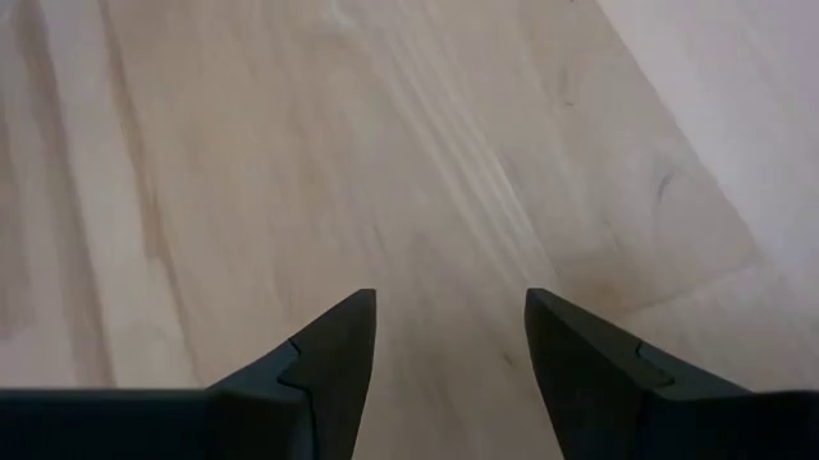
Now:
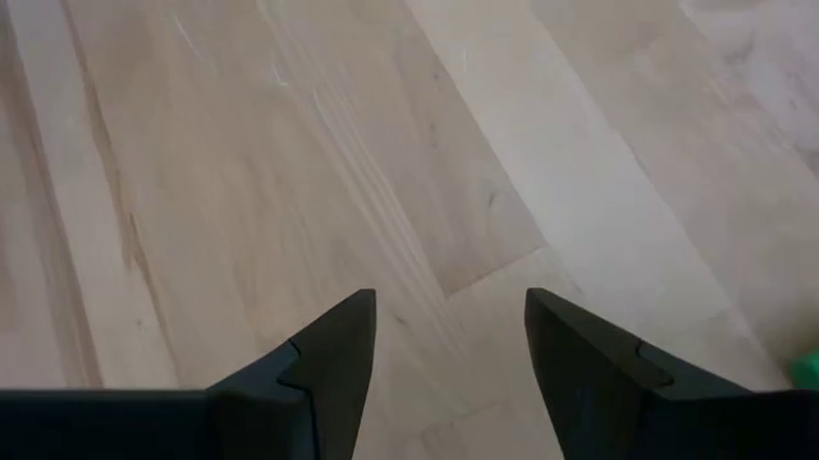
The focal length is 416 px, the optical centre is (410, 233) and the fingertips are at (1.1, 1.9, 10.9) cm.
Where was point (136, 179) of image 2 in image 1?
[160, 153]
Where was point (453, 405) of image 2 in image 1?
out of view
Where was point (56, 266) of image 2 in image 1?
[73, 256]
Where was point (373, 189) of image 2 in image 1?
[471, 165]
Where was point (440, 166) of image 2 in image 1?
[578, 132]
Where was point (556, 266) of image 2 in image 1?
[776, 292]
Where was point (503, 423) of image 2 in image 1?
out of view
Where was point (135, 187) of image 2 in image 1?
[159, 162]
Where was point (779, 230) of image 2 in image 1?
out of view
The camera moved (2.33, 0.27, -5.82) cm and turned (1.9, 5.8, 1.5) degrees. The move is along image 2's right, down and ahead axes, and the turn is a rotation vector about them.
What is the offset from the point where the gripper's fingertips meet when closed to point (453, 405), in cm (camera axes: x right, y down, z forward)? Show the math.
Same point in image 1: out of view, so can't triangulate
Depth: about 17.2 cm
Right of the camera = (x - centre x) * depth / focal length = (453 - 410) * 17.2 / 416 = 1.8 cm
Down from the camera = (y - centre y) * depth / focal length = (405 - 233) * 17.2 / 416 = 7.1 cm
From the fingertips = (right, down, depth) - fingertips = (1.8, 7.1, 17.2) - (1.1, 1.9, 10.9) = (0.7, 5.2, 6.3) cm
Would the fingertips close on that exact spot? no
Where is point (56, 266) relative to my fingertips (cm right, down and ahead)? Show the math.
Same point in image 1: (73, 256)
Lens distortion: small
Corrected for the turn = (73, 256) rotated by (-1.9, -5.8, -1.5) degrees = (-3, 283)
Shift in x = -3 - 56 = -59 px
Pixels from centre = -3 - 410 = -413 px
Depth = (focal length * move right - pixels from centre * move ahead) / shift = (416 * 2.33 - (-413) * (-5.82)) / (-59) = (969.28 - 2403.66) / (-59) = -1434.38 / (-59) = 24.3 cm
Right of the camera: about -21.0 cm
Down from the camera: about 1.9 cm
From the fingertips = (right, down, depth) - fingertips = (-21.0, 1.9, 24.3) - (1.1, 1.9, 10.9) = (-22.1, 0.0, 13.4) cm
Would the fingertips close on that exact spot? no
